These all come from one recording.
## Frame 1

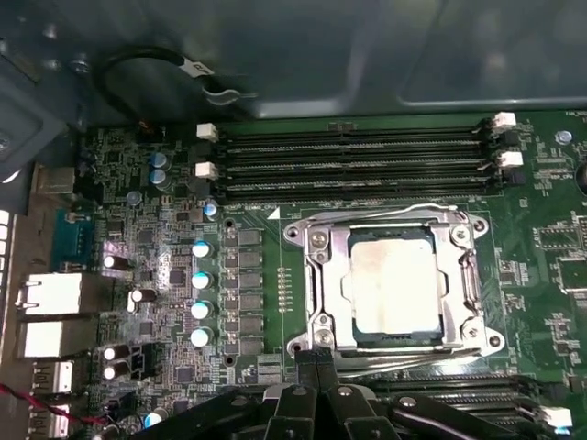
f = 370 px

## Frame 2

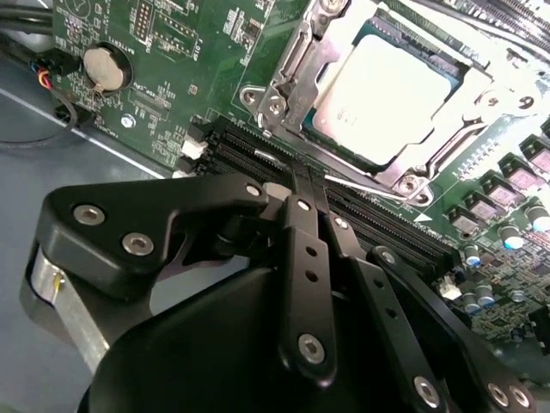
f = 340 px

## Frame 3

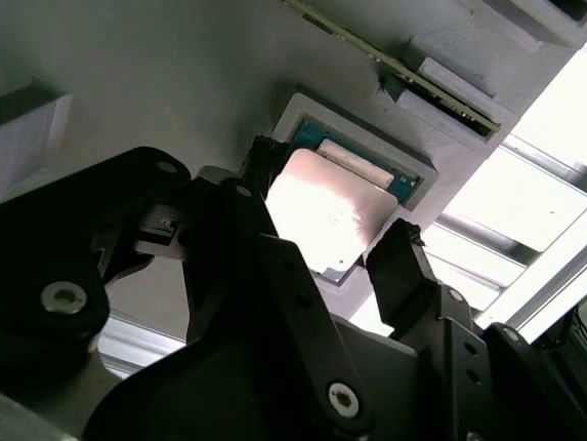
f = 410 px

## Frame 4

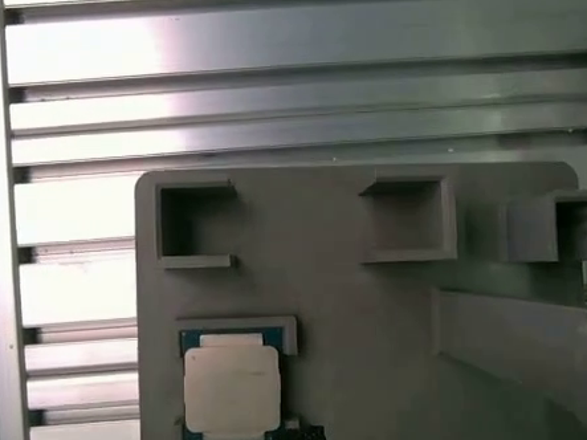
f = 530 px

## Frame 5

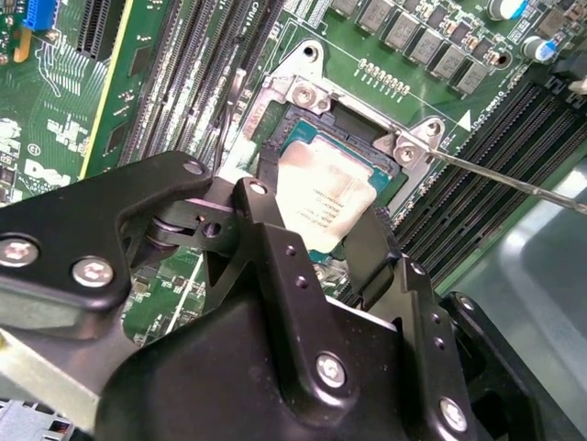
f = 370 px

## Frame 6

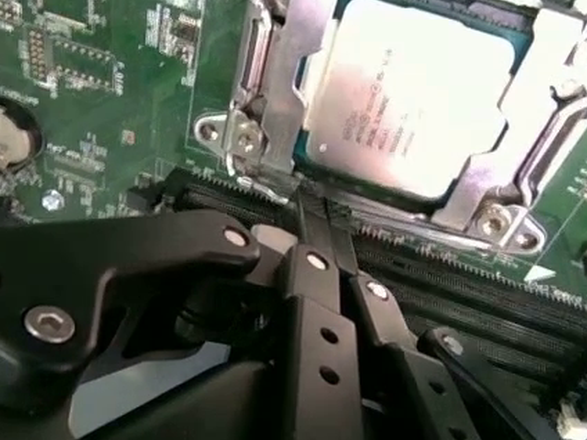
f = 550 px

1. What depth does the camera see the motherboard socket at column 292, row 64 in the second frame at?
Around 13 centimeters
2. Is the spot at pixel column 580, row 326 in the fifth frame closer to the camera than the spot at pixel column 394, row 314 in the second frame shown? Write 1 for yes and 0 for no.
0
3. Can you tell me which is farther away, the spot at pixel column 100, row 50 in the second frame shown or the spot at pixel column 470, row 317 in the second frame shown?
The spot at pixel column 470, row 317 in the second frame shown
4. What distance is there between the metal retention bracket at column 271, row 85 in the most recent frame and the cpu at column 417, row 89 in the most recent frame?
Around 4 centimeters
